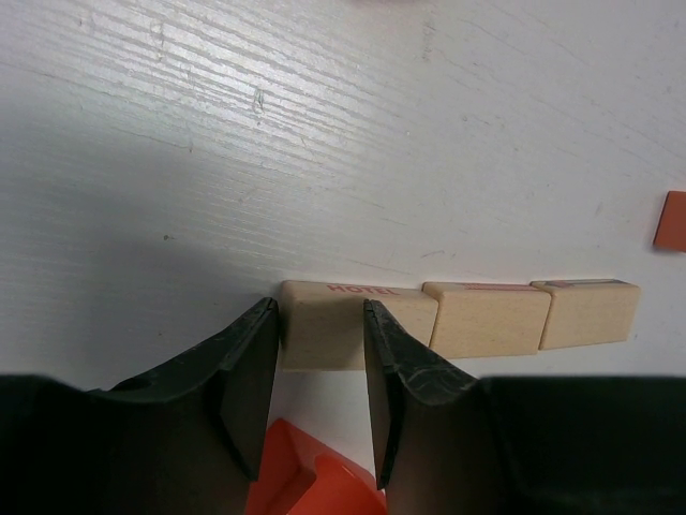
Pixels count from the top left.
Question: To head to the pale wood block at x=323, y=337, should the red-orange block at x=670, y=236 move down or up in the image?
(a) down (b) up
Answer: a

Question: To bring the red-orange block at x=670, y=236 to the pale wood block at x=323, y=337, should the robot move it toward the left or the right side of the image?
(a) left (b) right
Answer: a

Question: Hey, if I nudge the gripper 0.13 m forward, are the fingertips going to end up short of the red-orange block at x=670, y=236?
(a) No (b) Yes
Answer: a

